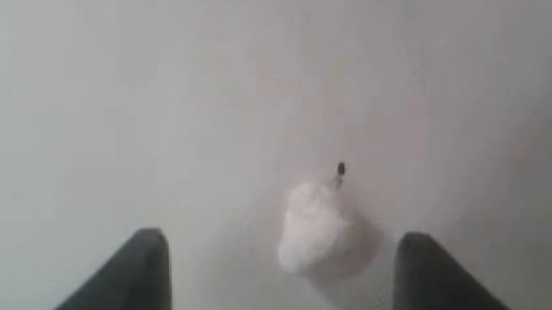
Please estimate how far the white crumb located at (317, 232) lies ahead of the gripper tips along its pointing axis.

About 0.7 inches, forward only.

